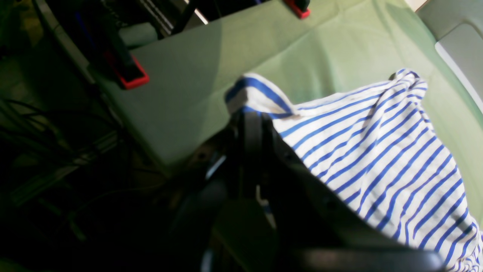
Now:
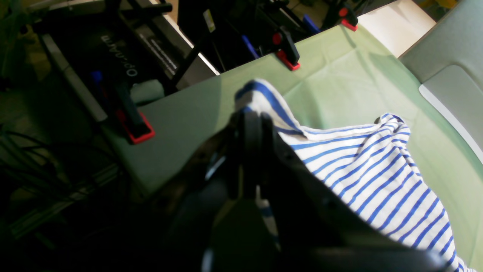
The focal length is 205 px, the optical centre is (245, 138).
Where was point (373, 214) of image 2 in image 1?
[383, 170]
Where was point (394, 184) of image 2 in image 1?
[407, 140]
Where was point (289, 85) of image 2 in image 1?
[297, 35]
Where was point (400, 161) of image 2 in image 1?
[415, 117]
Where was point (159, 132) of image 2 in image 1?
[154, 79]
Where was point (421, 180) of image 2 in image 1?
[435, 136]
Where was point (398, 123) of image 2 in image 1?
[415, 79]
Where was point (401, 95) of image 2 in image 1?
[418, 50]
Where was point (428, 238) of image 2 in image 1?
[439, 194]
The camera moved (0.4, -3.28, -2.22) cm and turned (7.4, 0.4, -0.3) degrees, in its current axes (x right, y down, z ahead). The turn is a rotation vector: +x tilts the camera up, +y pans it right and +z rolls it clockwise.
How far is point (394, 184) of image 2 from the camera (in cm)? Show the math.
Match in image 1: (407, 140)
Lens distortion: small
Without the rotation = (407, 140) rotated by (-7.4, -0.4, 0.3) degrees = (406, 167)
Disparity in y = 167 - 184 = -17 px
Pixels from centre = 167 - 138 = 29 px
Depth = (focal length * move down - pixels from centre * move ahead) / disparity = (205 * (-3.28) - 29 * (-2.22)) / (-17) = (-672.4 - (-64.38)) / (-17) = -608.02 / (-17) = 35.8 cm
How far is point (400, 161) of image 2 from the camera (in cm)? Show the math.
Match in image 1: (415, 117)
Lens distortion: small
Without the rotation = (415, 117) rotated by (-7.4, -0.4, 0.3) degrees = (412, 144)
Disparity in y = 144 - 161 = -17 px
Pixels from centre = 144 - 138 = 6 px
Depth = (focal length * move down - pixels from centre * move ahead) / disparity = (205 * (-3.28) - 6 * (-2.22)) / (-17) = (-672.4 - (-13.32)) / (-17) = -659.08 / (-17) = 38.8 cm
